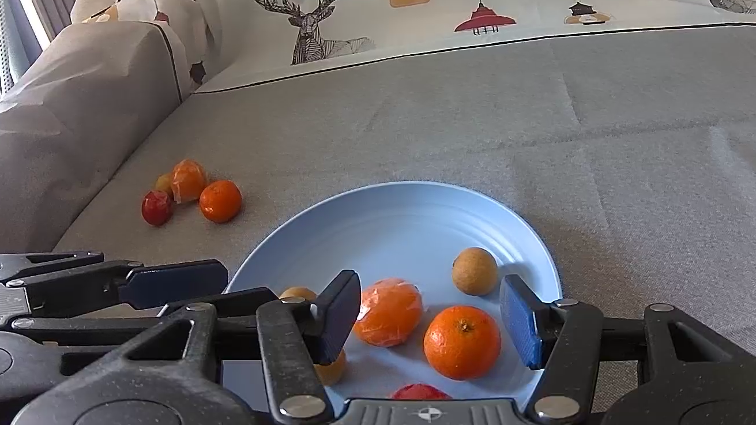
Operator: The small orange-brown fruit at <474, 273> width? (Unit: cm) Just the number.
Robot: 2.6
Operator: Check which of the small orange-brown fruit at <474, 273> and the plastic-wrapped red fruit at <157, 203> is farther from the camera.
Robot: plastic-wrapped red fruit
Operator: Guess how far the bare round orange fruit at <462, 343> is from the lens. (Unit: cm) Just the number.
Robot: 19.2
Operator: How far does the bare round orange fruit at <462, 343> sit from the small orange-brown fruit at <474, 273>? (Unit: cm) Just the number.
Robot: 5.1
